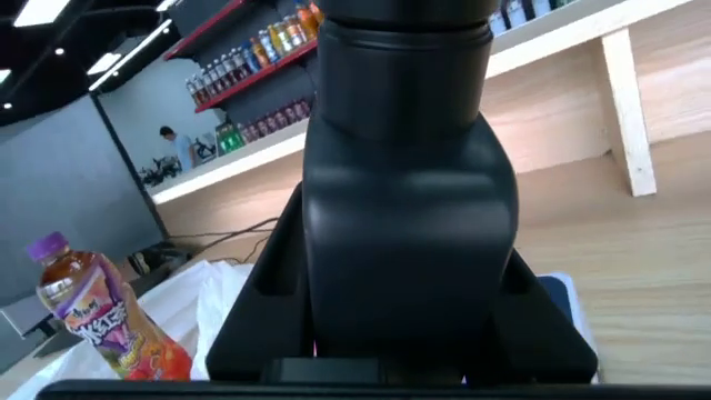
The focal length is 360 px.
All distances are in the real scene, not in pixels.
| dist the spot at <571, 301> to the spot at <584, 232> | 169mm. |
| dist the spot at <160, 35> to the spot at <266, 217> | 3807mm. |
| dist the spot at <626, 275> to the spot at <213, 325> | 370mm. |
| the spot at <571, 301> range from camera | 202mm. |
| camera-to-spot at <584, 232> distance | 339mm. |
